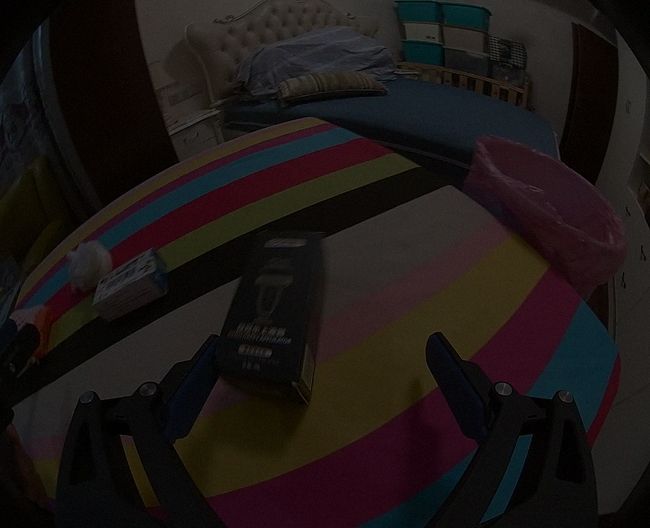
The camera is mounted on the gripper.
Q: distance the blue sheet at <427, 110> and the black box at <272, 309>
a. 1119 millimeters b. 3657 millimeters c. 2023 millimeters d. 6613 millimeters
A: a
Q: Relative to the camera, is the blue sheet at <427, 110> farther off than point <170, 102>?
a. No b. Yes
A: a
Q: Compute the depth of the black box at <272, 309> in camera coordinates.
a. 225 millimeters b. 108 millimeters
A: b
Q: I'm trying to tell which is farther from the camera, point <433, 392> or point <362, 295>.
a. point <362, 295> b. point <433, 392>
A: a
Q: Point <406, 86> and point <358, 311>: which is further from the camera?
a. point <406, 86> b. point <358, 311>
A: a
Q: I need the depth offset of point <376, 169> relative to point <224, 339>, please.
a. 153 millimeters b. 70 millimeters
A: a
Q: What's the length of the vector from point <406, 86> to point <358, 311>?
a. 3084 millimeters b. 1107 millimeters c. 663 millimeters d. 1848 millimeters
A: d
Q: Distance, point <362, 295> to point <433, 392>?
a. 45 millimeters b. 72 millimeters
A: b
